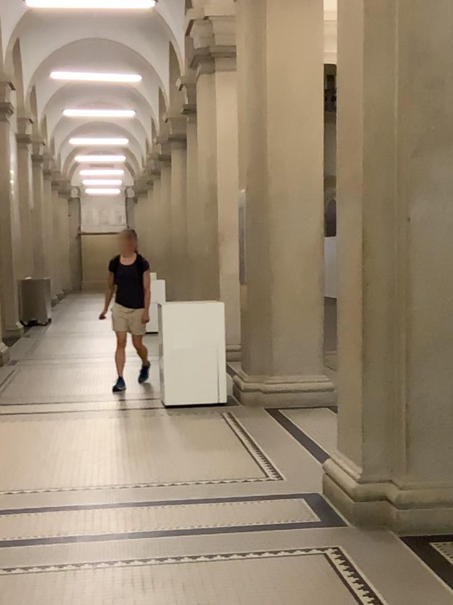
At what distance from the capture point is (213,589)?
13.2 feet

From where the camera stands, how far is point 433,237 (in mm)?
4821

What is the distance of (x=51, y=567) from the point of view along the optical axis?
14.2 ft

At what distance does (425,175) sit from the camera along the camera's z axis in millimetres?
4837

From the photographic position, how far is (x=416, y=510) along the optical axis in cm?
478

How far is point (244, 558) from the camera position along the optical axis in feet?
14.5
